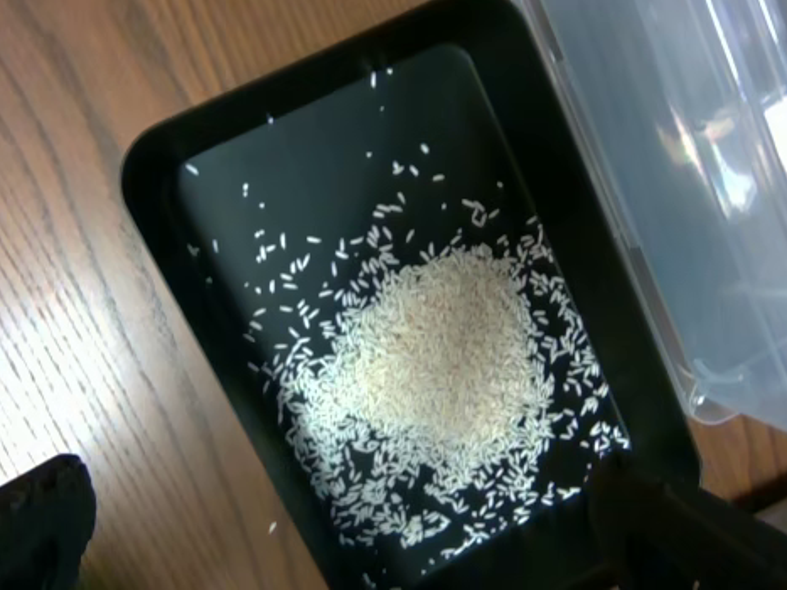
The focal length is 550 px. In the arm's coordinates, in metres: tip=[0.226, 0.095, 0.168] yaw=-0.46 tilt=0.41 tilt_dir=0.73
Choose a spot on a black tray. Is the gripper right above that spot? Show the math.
Black tray: at (462, 100)
Where the gripper would land: (277, 330)
Offset right in the image ≈ 0.090 m
Offset up in the image ≈ 0.114 m
Image right, in the arm's axes = (cos(yaw), sin(yaw)) = (cos(-0.46), sin(-0.46)) = (0.896, -0.444)
Image up, in the arm's axes = (-sin(yaw), cos(yaw)) = (0.444, 0.896)
Move = offset right × image right + offset up × image up = 0.090 × (0.896, -0.444) + 0.114 × (0.444, 0.896) = (0.131, 0.062) m
Goal = tip + move = (0.226, 0.095) + (0.131, 0.062) = (0.357, 0.157) m
Distance to move = √(0.131² + 0.062²) = 0.145 m
Lined up (within 0.02 m)? 0.145 ≥ 0.02, so no
